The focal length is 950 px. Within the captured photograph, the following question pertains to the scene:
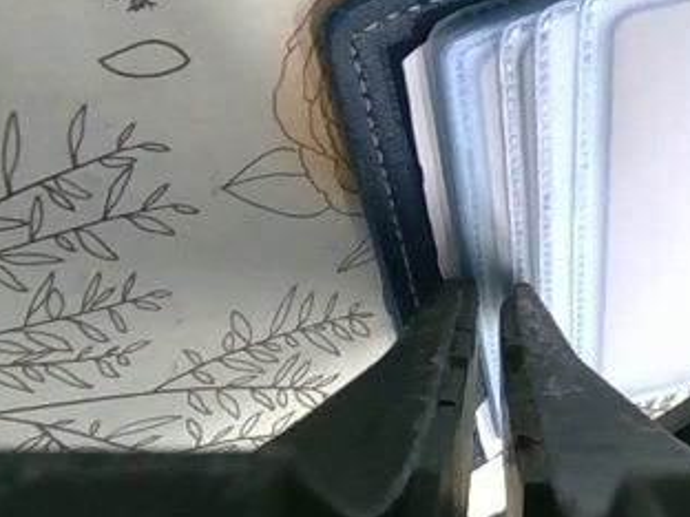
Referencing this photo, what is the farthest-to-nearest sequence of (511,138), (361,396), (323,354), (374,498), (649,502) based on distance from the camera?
(323,354)
(511,138)
(361,396)
(374,498)
(649,502)

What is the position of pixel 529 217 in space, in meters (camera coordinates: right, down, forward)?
(0.027, -0.006, 0.134)

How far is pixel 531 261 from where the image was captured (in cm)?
14.0

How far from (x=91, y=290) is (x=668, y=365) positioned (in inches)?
4.01

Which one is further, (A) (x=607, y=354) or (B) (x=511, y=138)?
(A) (x=607, y=354)

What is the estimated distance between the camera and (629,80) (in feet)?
0.398

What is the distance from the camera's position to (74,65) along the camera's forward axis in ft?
0.340

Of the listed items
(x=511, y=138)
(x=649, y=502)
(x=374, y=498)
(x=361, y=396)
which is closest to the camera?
(x=649, y=502)

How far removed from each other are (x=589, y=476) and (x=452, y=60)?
5.8cm

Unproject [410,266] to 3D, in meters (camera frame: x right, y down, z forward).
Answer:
(0.010, 0.001, 0.138)

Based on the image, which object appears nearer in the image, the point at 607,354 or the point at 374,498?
the point at 374,498

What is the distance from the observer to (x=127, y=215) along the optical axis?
118 mm

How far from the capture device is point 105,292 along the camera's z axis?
123 mm

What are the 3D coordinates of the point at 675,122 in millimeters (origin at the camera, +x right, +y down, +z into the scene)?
(47, -19, 128)

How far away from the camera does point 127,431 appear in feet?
0.457

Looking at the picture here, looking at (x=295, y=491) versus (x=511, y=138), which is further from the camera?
(x=511, y=138)

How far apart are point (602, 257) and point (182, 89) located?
0.069 m

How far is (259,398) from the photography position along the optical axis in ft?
0.485

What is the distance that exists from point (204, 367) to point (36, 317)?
0.026 m

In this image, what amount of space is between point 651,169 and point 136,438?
0.270 ft

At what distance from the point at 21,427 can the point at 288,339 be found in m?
0.036

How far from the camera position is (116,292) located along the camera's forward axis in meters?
0.124

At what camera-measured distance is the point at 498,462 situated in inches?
7.48
